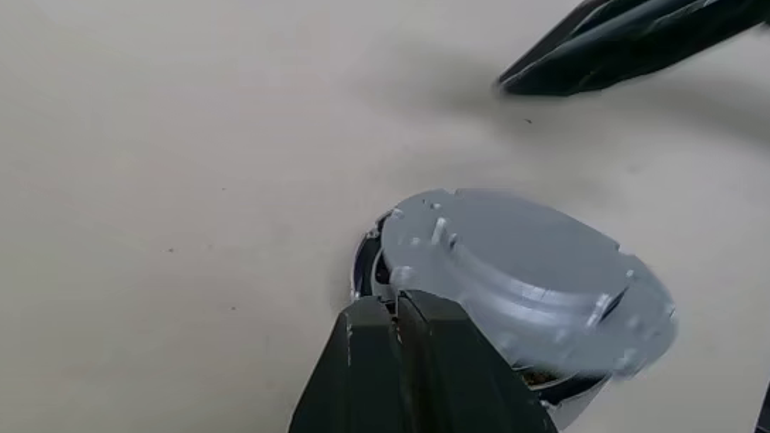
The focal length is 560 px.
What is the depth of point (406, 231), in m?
0.149
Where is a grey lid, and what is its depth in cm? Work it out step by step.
Pixel: (523, 278)
Edge pixels: (404, 201), (649, 364)
Size in the image = √((649 - 404)² + (364 - 201)²) = 294 px
Real size ≈ 7.3 cm
Distance = focal length · real size / size in the image = 560 · 7.3 / 294 = 13.9 cm
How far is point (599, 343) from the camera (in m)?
0.128
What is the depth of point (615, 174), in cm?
23.6
